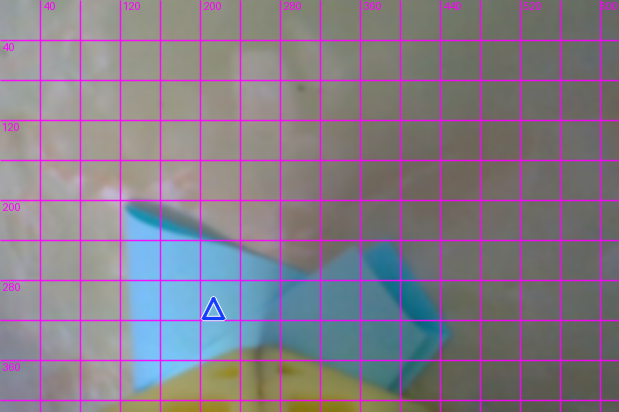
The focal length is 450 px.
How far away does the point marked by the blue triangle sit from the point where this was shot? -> Looking through the camera, the point marked by the blue triangle is about 10.0 centimetres away.
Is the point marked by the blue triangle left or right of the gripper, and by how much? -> For the fingers to line up with the point marked by the blue triangle, the hand should shift 1.0 centimetres left.
